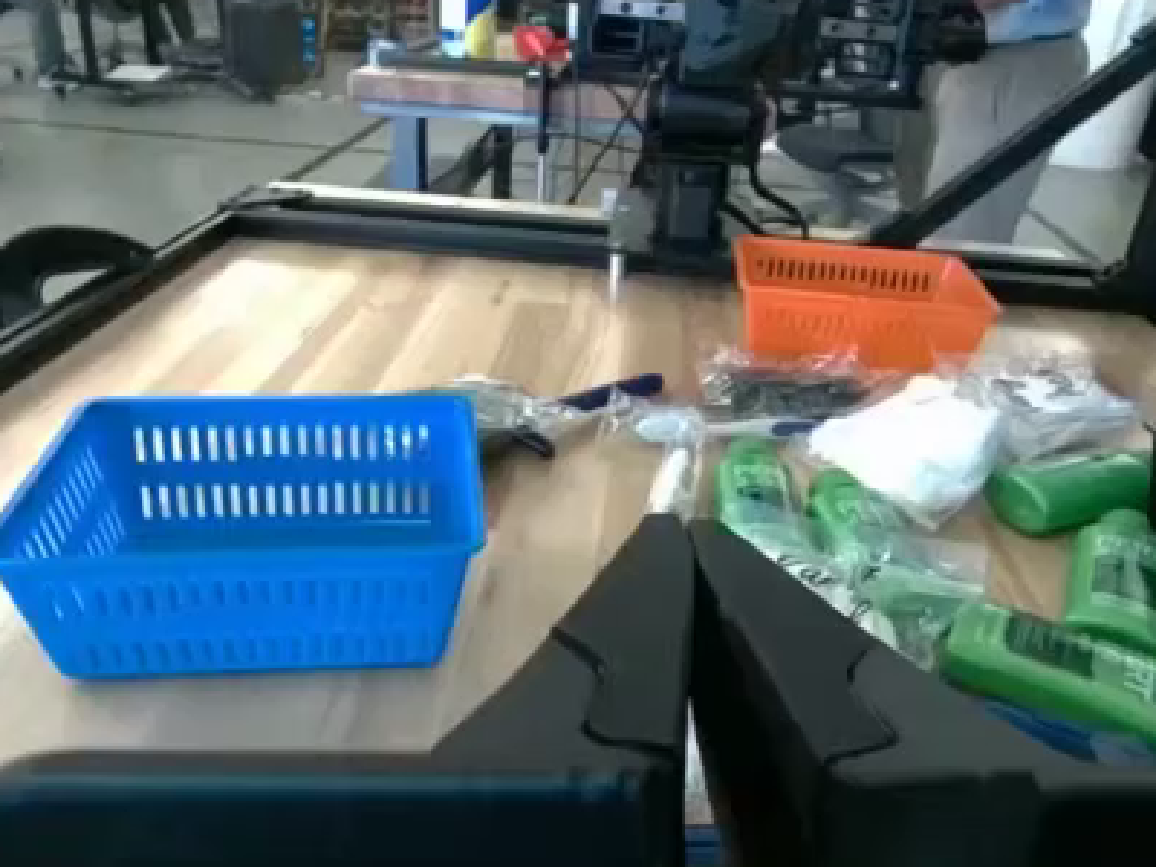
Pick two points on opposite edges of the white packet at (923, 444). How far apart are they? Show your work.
Real size ~ 6.9 cm
Edge pixels: (863, 407), (984, 481)
Size in the image = sqrt((984 - 863)**2 + (481 - 407)**2) = 142 px
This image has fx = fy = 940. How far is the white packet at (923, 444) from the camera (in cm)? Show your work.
Depth = focal length * real size / size in the image = 940 * 6.9 / 142 = 45.7 cm
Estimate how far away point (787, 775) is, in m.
0.066
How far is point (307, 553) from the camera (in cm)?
29.5
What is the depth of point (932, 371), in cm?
56.4
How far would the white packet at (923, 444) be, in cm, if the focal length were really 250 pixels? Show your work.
Depth = focal length * real size / size in the image = 250 * 6.9 / 142 = 12.1 cm
